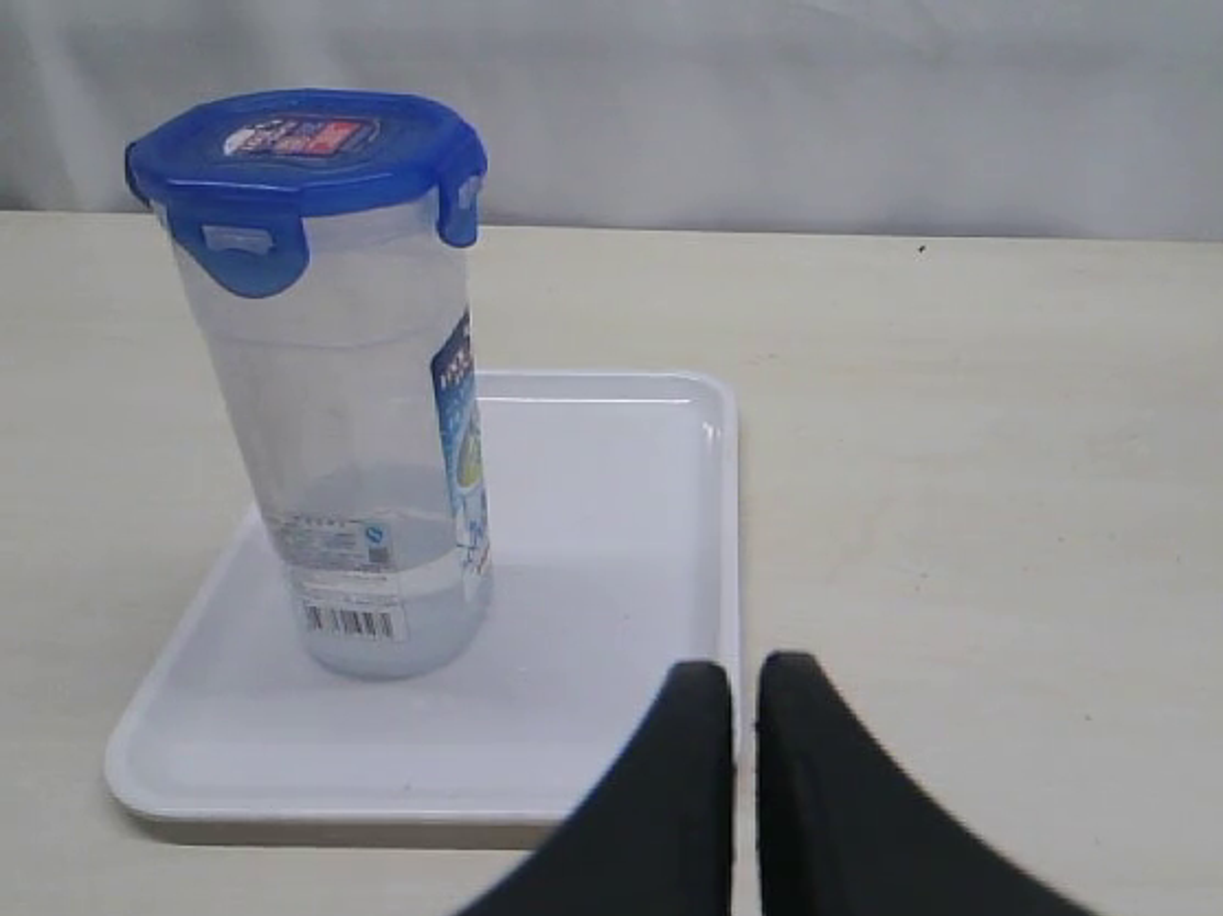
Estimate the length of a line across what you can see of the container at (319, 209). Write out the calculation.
True span ≈ 18.7 cm
Opposite edges: (278, 92), (478, 625)
Span in pixels = sqrt((478 - 278)^2 + (625 - 92)^2) = 569 px
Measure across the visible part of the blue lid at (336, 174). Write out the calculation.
True span ≈ 7.8 cm
Opposite edges: (168, 217), (477, 139)
Span in pixels = sqrt((477 - 168)^2 + (217 - 139)^2) = 319 px
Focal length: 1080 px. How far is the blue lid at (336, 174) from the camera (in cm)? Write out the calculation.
Depth = focal length * true span / span in pixels = 1080 * 7.8 / 319 = 26.4 cm
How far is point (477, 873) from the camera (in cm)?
31.8
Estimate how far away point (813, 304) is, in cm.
63.0
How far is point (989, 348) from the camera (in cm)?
58.6
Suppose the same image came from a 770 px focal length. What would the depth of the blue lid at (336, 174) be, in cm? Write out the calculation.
Depth = focal length * true span / span in pixels = 770 * 7.8 / 319 = 18.8 cm
